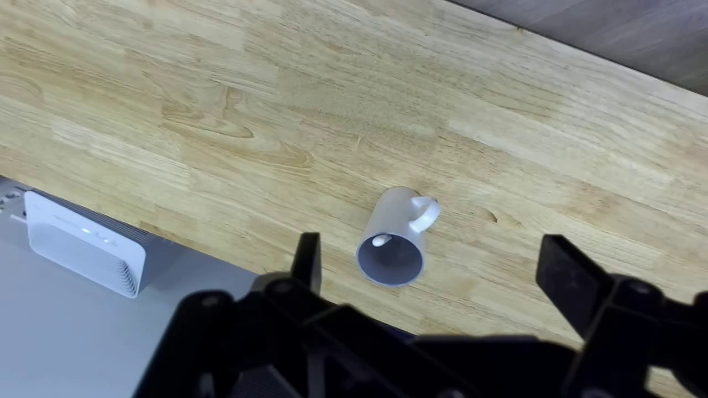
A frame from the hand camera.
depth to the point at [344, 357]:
8.4 centimetres
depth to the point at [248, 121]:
58.3 centimetres
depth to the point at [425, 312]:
70.0 centimetres
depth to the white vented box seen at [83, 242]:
111.5 centimetres
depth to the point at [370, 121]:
54.5 centimetres
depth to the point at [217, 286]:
137.0 centimetres
